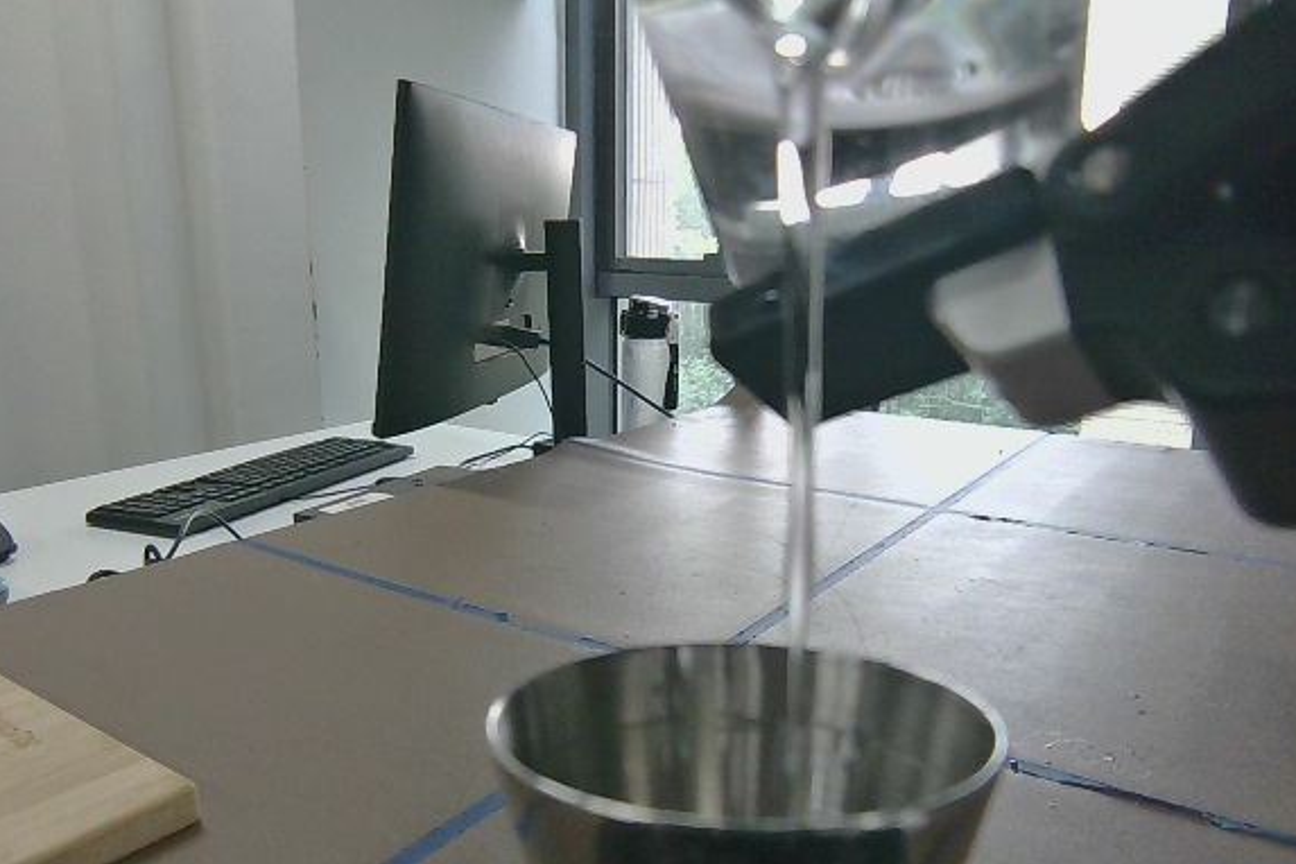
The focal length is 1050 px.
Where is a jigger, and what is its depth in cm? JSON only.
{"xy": [747, 831], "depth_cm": 17.1}
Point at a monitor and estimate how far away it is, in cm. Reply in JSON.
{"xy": [480, 188], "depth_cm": 106.9}
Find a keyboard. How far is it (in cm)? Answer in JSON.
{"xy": [258, 482], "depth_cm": 128.9}
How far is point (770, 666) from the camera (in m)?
0.240
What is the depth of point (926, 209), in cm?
18.8
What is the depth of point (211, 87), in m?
2.311
